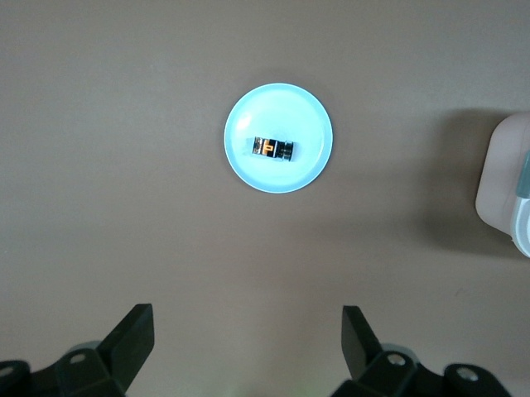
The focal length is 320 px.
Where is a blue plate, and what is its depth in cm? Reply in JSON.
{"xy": [282, 112], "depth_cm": 55.4}
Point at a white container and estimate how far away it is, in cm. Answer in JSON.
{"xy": [503, 196], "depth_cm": 48.6}
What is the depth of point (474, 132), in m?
0.55
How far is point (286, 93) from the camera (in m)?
0.54
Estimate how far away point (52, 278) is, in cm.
63.2
